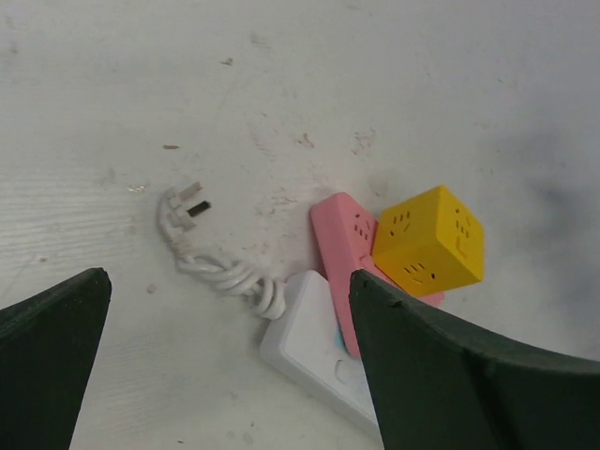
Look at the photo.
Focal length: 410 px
> Would the yellow cube located at x=427, y=253 come within reach after the fingertips travel 20 inches straight toward it? (Y/N)
Y.
> What's the horizontal direction, as seen in this image, that the pink adapter located at x=344, y=224 should be moved to line up with the gripper?
Left.
